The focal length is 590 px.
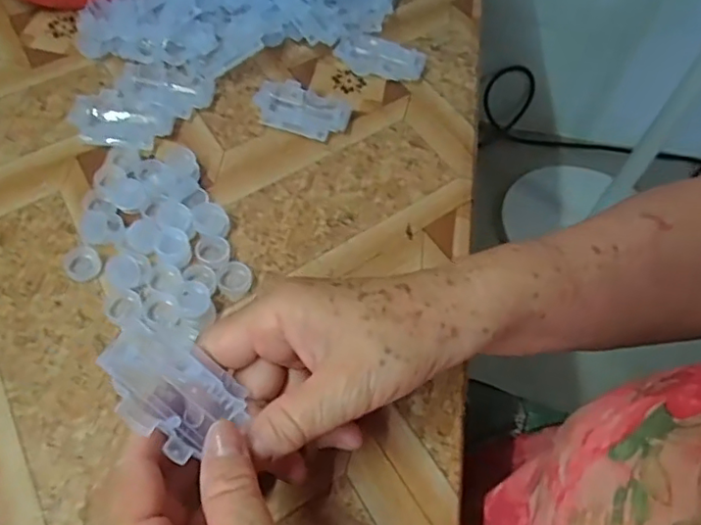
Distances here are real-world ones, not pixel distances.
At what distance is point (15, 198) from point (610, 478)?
0.373 metres

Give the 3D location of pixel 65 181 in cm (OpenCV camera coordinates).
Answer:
(-19.2, -5.4, 38.2)

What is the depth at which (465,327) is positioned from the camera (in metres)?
0.258

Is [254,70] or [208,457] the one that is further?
[254,70]

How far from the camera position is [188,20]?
45.6 cm

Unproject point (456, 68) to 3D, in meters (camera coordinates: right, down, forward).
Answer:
(0.088, -0.164, 0.503)

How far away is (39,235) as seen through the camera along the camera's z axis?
13.98 inches

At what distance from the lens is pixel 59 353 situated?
0.311 metres

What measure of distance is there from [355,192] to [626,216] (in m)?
0.167

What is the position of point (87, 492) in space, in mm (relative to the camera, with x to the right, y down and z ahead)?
(-126, 111, 274)

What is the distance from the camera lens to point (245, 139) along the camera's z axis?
42.8 cm

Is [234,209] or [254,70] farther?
[254,70]

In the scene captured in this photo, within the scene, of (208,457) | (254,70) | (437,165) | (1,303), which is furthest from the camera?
(254,70)

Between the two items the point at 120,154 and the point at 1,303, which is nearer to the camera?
the point at 1,303

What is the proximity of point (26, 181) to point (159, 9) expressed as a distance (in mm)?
182

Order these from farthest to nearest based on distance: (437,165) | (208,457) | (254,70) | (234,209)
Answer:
(254,70) → (437,165) → (234,209) → (208,457)

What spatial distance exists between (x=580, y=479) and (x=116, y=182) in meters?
0.319

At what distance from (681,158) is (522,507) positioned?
1682mm

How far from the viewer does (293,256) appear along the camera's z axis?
368mm

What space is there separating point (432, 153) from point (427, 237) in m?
0.081

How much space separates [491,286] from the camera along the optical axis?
0.271 metres

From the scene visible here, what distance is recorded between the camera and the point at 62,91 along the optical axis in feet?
1.422

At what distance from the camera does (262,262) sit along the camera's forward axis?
36.3cm
